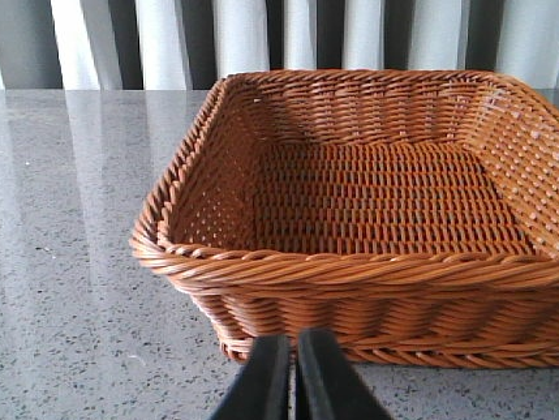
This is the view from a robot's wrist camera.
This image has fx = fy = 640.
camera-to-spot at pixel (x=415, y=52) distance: 75.2 centimeters
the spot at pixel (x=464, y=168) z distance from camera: 48.0 centimeters
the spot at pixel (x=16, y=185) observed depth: 50.0 centimeters
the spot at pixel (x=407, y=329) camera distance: 27.9 centimeters
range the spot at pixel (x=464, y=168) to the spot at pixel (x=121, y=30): 46.4 centimeters
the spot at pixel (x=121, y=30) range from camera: 76.0 centimeters
